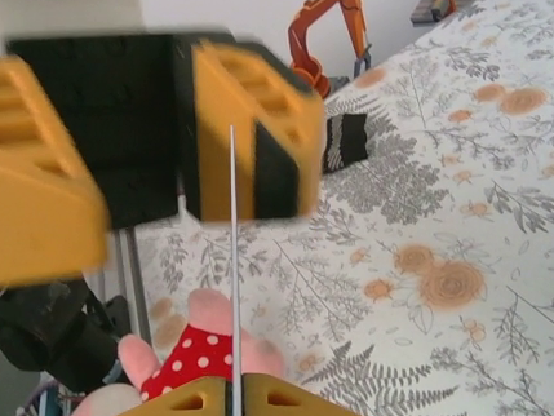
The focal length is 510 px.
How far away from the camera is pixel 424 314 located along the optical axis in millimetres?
382

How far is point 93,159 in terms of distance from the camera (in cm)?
16.6

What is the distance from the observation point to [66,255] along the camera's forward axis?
9.8 cm

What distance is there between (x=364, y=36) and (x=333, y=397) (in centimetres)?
56.1

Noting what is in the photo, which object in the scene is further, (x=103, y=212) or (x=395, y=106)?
(x=395, y=106)

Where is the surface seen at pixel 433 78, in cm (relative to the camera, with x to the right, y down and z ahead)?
(18.0, -15.1, 60.9)

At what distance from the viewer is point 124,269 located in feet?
2.057

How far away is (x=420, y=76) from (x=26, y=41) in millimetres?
549

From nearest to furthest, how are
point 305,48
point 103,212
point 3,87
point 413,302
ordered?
point 103,212, point 3,87, point 413,302, point 305,48

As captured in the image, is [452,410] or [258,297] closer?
[452,410]

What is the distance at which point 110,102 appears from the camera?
0.163m

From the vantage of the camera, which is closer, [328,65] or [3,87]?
[3,87]

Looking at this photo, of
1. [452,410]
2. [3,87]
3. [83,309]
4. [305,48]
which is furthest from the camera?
[305,48]

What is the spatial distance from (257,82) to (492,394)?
0.263m

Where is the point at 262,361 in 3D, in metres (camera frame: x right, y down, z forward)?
(-0.010, 0.106, 0.352)

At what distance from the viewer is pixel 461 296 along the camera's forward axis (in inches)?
14.89

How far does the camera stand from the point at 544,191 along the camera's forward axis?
41.4 cm

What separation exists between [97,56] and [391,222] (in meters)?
0.355

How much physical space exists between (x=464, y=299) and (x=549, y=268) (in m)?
0.059

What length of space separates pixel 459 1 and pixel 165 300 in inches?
24.29

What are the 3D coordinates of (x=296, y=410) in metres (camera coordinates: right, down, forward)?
(0.003, 0.031, 0.077)

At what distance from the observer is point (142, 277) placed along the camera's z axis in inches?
23.37

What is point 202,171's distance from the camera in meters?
0.169
